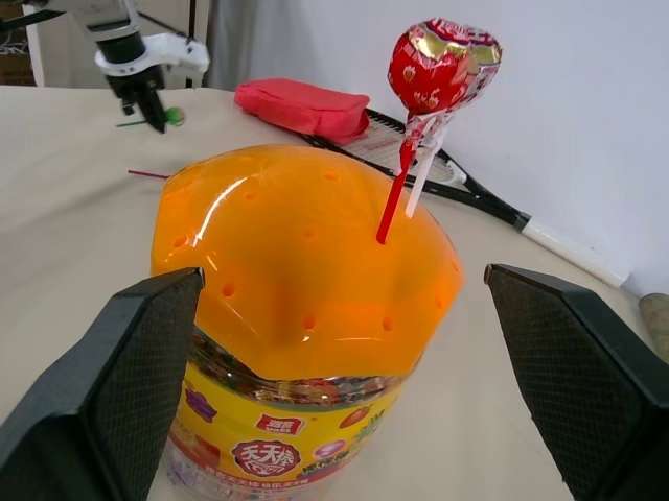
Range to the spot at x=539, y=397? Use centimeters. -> 7.9 centimeters.
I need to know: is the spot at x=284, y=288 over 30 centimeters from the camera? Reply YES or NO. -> NO.
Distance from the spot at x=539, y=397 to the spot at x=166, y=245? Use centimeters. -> 12.1 centimeters.
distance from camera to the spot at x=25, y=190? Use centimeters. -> 43.1 centimeters.
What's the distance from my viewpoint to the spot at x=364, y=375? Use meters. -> 0.144 meters.
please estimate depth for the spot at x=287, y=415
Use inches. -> 6.1 inches.
